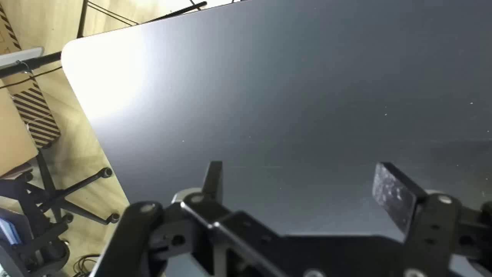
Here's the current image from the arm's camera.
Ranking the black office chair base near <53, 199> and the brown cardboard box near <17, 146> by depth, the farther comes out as the black office chair base.
